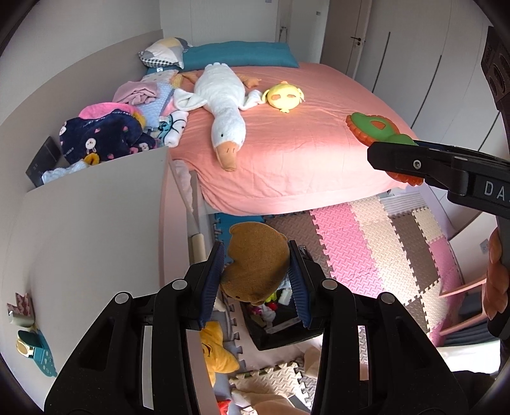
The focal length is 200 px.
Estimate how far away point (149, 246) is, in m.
0.212
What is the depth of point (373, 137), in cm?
11.7
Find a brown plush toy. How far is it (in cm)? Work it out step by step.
Pixel: (259, 252)
Edge pixels: (232, 259), (287, 269)
Span in the image = √((287 − 232)² + (269 − 259)²) = 56 px
True span ≈ 2.9 cm
Depth = focal length × true span ÷ span in the image = 200 × 2.9 ÷ 56 = 10.4 cm
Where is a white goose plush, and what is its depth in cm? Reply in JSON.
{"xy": [220, 91], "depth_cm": 81.6}
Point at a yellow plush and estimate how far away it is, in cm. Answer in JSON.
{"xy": [284, 95], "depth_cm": 90.8}
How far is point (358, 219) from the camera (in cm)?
111.7
